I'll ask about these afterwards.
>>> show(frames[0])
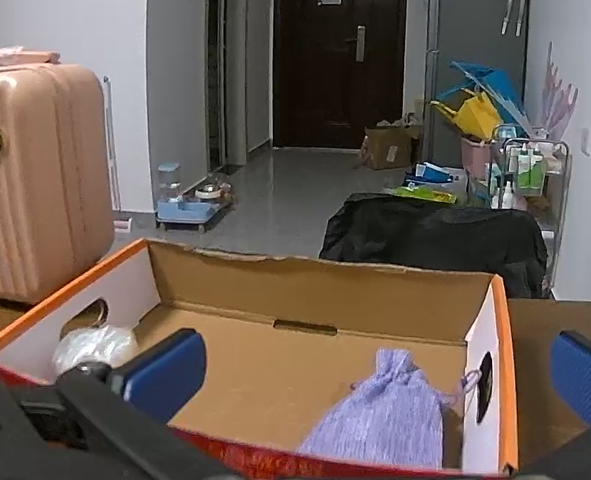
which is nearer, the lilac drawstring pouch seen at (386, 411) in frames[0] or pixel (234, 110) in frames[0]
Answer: That's the lilac drawstring pouch seen at (386, 411) in frames[0].
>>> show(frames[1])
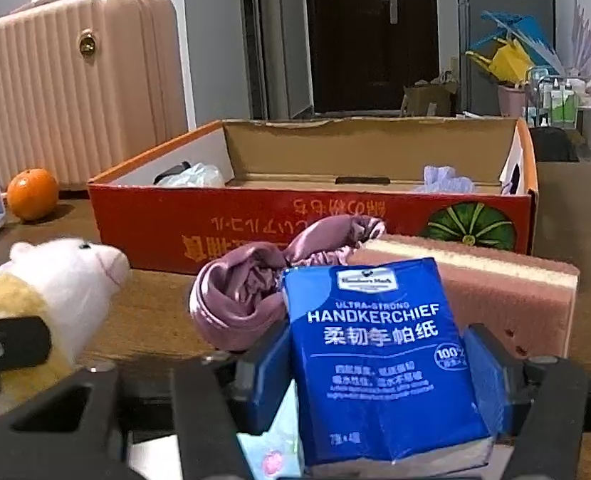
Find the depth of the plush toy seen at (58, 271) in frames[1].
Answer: Somewhere near 0.22m.
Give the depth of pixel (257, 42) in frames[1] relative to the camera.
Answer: 3.74m.
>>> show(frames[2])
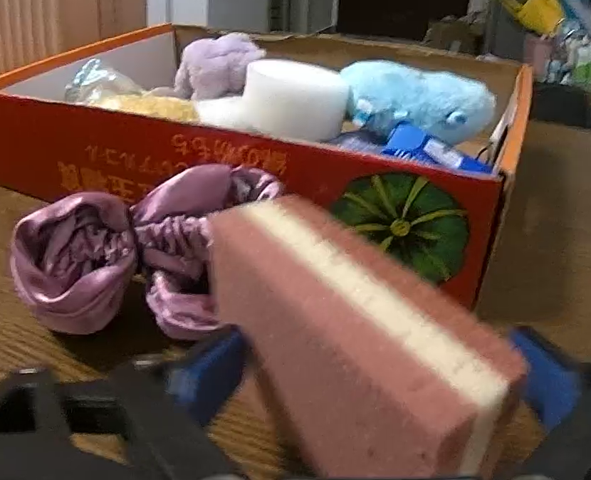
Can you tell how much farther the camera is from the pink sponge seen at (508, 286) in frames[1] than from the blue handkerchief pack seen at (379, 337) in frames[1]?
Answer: It's 0.06m deeper.
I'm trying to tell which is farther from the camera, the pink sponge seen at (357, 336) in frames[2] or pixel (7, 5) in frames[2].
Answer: Pixel (7, 5) in frames[2], by depth.
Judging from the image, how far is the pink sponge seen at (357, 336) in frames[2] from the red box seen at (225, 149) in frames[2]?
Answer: Just about 0.14m.
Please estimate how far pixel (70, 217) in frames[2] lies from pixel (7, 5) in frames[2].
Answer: Around 0.41m.
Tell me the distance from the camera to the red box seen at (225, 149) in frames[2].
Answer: About 0.23m.
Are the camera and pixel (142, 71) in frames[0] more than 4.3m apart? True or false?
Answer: false
